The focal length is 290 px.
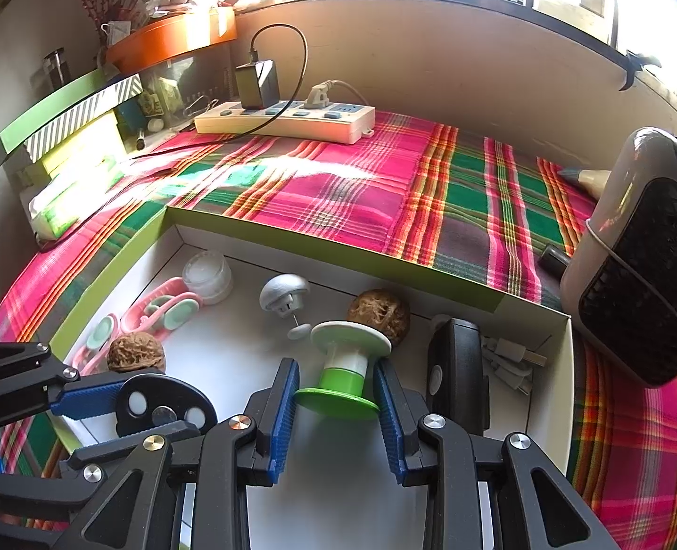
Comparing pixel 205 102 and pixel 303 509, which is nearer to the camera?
pixel 303 509

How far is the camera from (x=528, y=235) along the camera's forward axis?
19.5cm

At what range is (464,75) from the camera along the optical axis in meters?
0.329

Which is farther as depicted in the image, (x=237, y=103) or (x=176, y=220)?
(x=237, y=103)

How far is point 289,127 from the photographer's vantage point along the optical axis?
304mm

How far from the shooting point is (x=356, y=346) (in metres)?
0.111

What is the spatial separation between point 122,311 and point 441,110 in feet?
1.555

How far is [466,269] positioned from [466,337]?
0.239 feet

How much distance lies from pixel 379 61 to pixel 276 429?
0.498m

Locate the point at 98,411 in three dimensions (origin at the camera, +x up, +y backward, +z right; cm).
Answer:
(-5.7, -8.3, -10.4)

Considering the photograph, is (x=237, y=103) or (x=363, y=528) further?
(x=237, y=103)

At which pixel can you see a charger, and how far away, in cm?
[257,86], 30.1 cm

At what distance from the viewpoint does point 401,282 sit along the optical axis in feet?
0.433

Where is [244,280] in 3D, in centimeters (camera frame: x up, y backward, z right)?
(-0.3, -16.5, -5.5)

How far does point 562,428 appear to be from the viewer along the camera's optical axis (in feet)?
0.245

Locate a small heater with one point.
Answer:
[642, 261]

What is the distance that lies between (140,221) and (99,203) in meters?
0.116

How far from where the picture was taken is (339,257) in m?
0.138

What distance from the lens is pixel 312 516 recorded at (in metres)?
0.086
